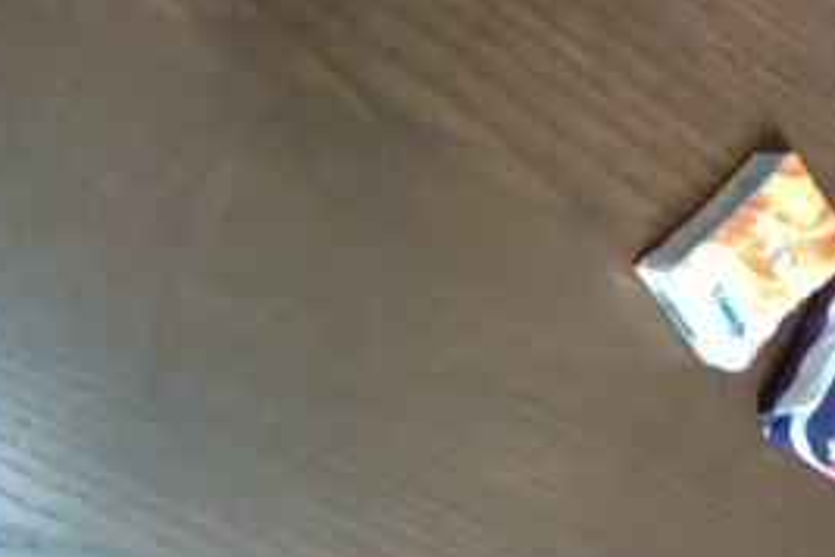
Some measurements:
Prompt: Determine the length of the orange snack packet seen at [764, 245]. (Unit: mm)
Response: 74 mm

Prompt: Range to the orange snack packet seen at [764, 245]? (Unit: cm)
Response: 38.3 cm

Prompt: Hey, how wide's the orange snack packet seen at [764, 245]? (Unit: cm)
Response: 5.0 cm

